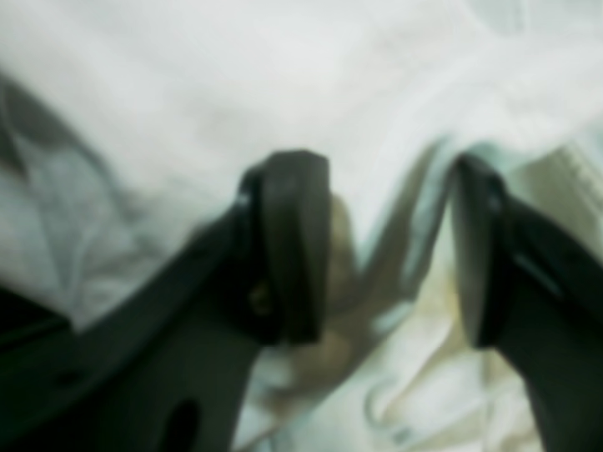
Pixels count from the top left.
<question>is the surface at (274,223) closer than 0.04m to the camera
(Y/N)</question>
<answer>N</answer>
<question>What's the range from the camera to the surface at (198,143)?</question>
<answer>0.121m</answer>
<question>Who is nearer to the camera, the surface at (237,157) or the surface at (288,275)?</question>
<answer>The surface at (288,275)</answer>
<question>What's the distance to the surface at (584,218) from the camera position?</question>
<answer>0.107m</answer>
<question>What depth would a depth sensor at the camera report for the surface at (564,428)?</question>
<answer>0.071m</answer>
<question>From the camera, how far is the surface at (114,359)?</question>
<answer>0.065m</answer>
